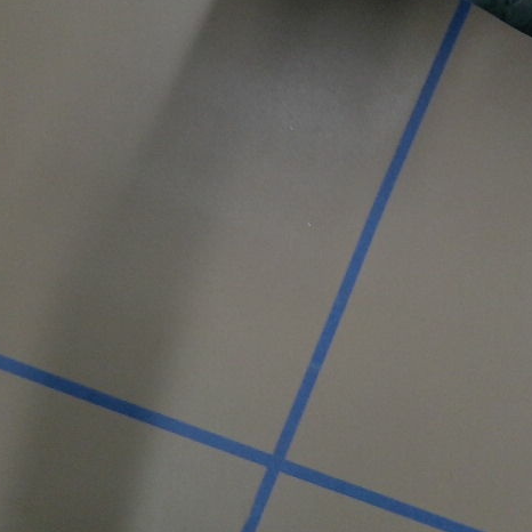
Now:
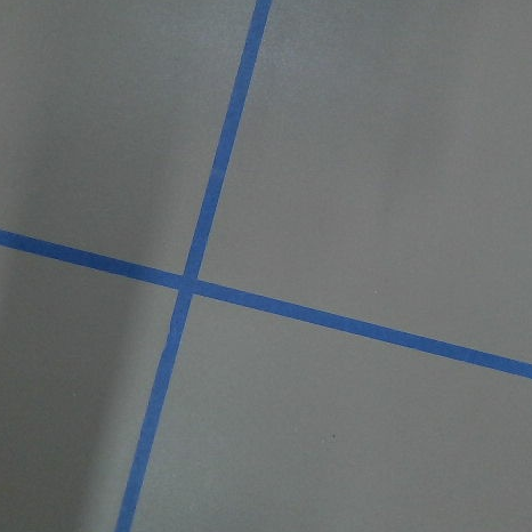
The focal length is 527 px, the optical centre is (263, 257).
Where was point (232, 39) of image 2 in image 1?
[341, 252]
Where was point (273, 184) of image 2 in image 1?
[361, 381]
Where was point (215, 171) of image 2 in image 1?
[312, 364]
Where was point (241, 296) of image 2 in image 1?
[321, 479]
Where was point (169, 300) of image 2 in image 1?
[257, 476]
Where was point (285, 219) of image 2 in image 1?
[368, 413]
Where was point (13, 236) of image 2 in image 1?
[129, 404]
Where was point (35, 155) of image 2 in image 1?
[160, 334]
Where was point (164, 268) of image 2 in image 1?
[257, 447]
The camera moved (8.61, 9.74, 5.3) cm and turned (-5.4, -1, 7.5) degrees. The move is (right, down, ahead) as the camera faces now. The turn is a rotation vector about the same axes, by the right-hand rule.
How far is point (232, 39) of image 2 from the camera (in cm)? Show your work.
Same point in image 1: (341, 252)
Lens distortion: small
Without the rotation = (341, 252) rotated by (5.4, 1, -7.5) degrees = (346, 191)
Disparity in y = 191 - 39 = 152 px
Pixels from centre = 191 - 257 = -66 px
Depth = (focal length * move down - pixels from centre * move ahead) / disparity = (527 * 9.74 - (-66) * 5.3) / 152 = (5132.98 - (-349.8)) / 152 = 5482.78 / 152 = 36.1 cm
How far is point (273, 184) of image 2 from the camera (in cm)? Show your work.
Same point in image 1: (361, 381)
Lens distortion: small
Without the rotation = (361, 381) rotated by (5.4, 1, -7.5) degrees = (381, 316)
Disparity in y = 316 - 184 = 132 px
Pixels from centre = 316 - 257 = 59 px
Depth = (focal length * move down - pixels from centre * move ahead) / disparity = (527 * 9.74 - 59 * 5.3) / 132 = (5132.98 - 312.7) / 132 = 4820.28 / 132 = 36.5 cm
